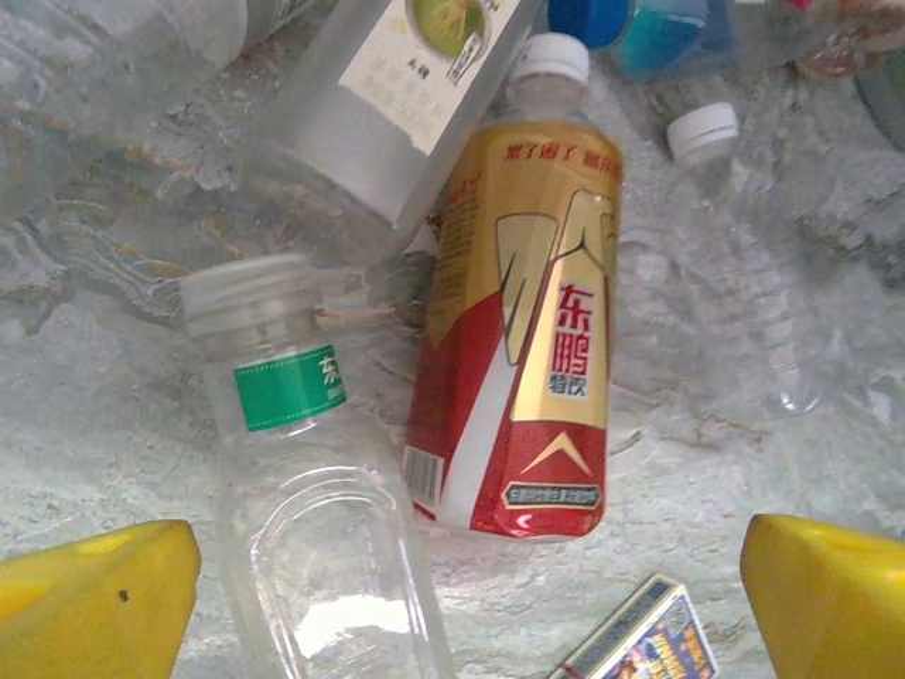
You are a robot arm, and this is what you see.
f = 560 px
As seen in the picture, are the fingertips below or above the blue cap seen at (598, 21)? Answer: In the picture, the fingertips are below the blue cap seen at (598, 21).
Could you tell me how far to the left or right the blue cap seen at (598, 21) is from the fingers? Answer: 2.1 in right to line up with the blue cap seen at (598, 21).
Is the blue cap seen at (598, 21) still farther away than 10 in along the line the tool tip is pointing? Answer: No
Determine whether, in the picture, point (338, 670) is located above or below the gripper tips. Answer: Point (338, 670) appears below the gripper tips in the picture.
